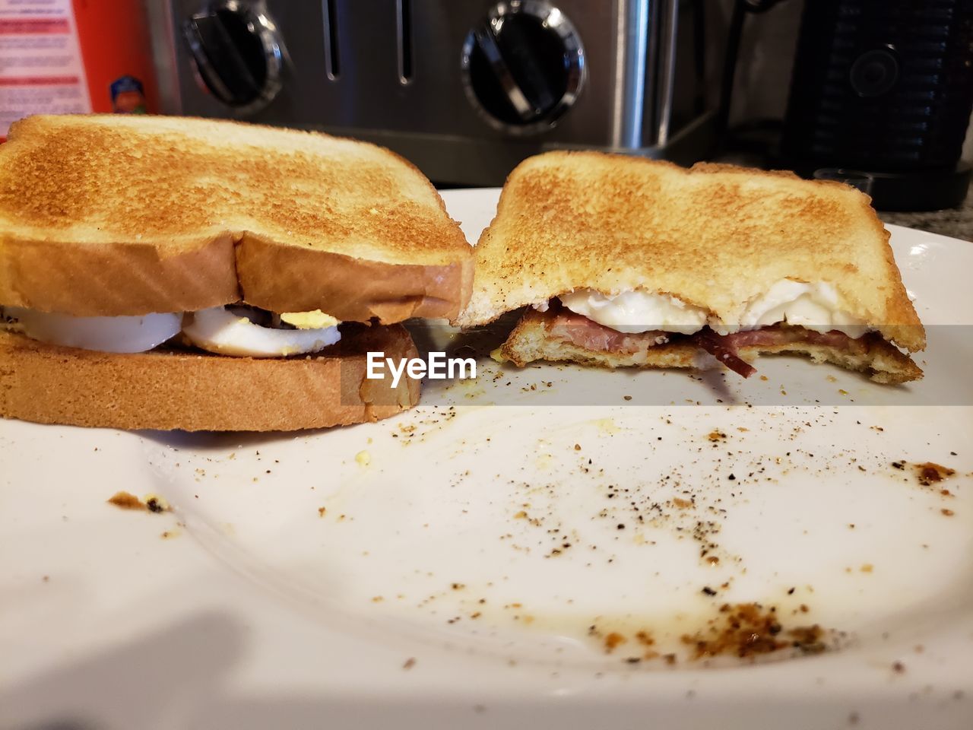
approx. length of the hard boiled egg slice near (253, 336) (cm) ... 3.6
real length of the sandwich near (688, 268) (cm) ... 11.5
